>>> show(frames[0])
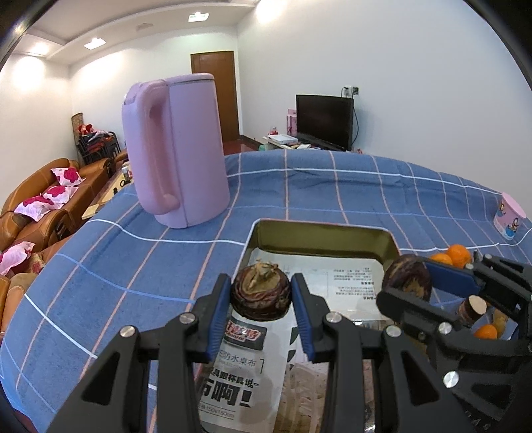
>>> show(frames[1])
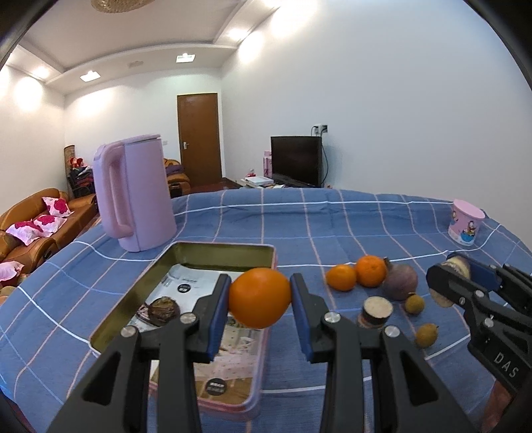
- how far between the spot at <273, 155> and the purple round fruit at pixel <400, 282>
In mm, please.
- 2118 millimetres.
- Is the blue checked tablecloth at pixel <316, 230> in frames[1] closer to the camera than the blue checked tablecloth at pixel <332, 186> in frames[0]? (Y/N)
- N.
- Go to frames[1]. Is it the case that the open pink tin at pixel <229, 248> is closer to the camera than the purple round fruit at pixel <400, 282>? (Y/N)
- N.
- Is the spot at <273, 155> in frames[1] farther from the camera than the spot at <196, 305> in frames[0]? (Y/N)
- Y.
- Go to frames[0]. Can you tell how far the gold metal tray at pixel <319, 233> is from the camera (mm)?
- 211 millimetres.
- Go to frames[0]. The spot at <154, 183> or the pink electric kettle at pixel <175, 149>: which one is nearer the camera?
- The spot at <154, 183>.
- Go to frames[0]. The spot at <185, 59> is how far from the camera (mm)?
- 2738 millimetres.
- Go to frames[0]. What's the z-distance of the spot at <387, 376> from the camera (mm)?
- 46 millimetres.
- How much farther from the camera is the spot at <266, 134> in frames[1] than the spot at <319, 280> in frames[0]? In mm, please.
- 2279 millimetres.
